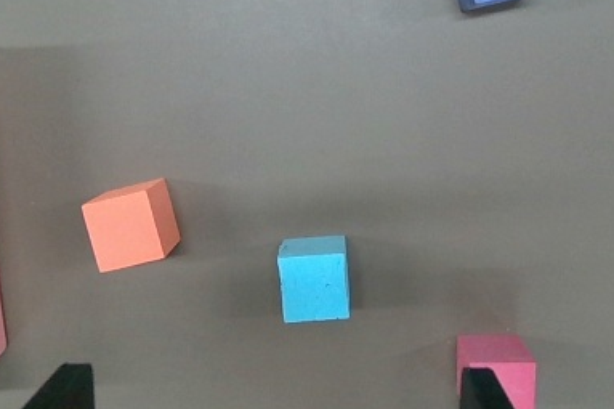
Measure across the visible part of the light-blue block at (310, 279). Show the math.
Actual span: about 5.6 cm
Edges: (280, 281), (346, 277)
Span in pixels = sqrt((346 - 280)^2 + (281 - 277)^2) = 66 px
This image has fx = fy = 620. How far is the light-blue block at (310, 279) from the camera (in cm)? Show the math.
Distance from the camera = focal length * actual span / span in pixels = 620 * 5.6 / 66 = 52.6 cm
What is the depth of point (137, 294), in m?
0.604
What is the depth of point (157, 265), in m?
0.600
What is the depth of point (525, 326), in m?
0.600
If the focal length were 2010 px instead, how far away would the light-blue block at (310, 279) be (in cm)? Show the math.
Distance from the camera = focal length * actual span / span in pixels = 2010 * 5.6 / 66 = 170.5 cm
